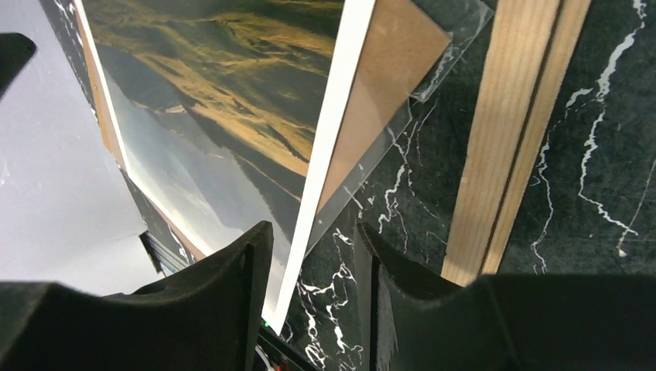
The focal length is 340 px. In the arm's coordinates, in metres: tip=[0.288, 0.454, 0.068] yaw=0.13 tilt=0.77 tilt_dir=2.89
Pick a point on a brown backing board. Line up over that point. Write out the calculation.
Brown backing board: at (406, 42)
Spot straight below the gripper: (371, 184)
Gap right in the image: about 0.013 m
Gap up in the image: about 0.073 m
Image right, in the arm's axes = (cos(yaw), sin(yaw)) = (cos(0.13), sin(0.13)) = (0.992, 0.130)
Image up, in the arm's axes = (-sin(yaw), cos(yaw)) = (-0.130, 0.992)
Move = gap right * image right + gap up * image up = 0.013 * (0.992, 0.130) + 0.073 * (-0.130, 0.992) = (0.003, 0.074) m
Target = tip + move = (0.288, 0.454) + (0.003, 0.074) = (0.291, 0.528) m
Length of the move = sqrt(0.003^2 + 0.074^2) = 0.074 m
Already lined up (within 0.02 m)? 0.074 >= 0.02, so no
